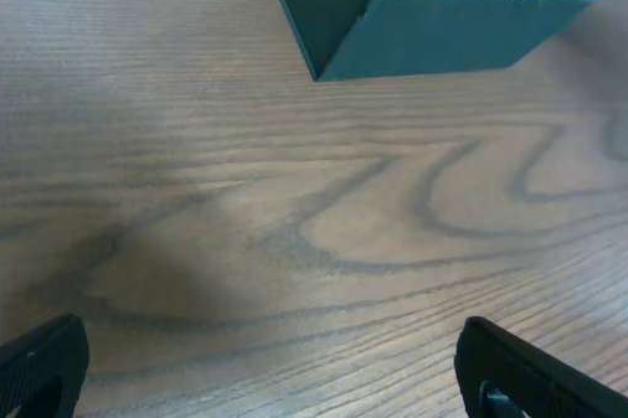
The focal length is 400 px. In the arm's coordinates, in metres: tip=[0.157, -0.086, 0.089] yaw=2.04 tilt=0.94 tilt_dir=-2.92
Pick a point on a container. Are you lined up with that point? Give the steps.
Container: pixel (428, 34)
Where the gripper would land if lowered straight down: (193, 360)
Gap right in the image ≈ 0.130 m
Gap up in the image ≈ 0.201 m
Image right, in the arm's axes = (cos(yaw), sin(yaw)) = (cos(2.04), sin(2.04)) = (-0.452, 0.892)
Image up, in the arm's axes = (-sin(yaw), cos(yaw)) = (-0.892, -0.452)
Move = gap right * image right + gap up * image up = 0.130 * (-0.452, 0.892) + 0.201 * (-0.892, -0.452) = (-0.238, 0.025) m
New position = tip + move = (0.157, -0.086) + (-0.238, 0.025) = (-0.081, -0.061) m
Distance to move = sqrt((-0.238)^2 + 0.025^2) = 0.239 m
Lined up (within 0.02 m)? 0.239 >= 0.02, so no
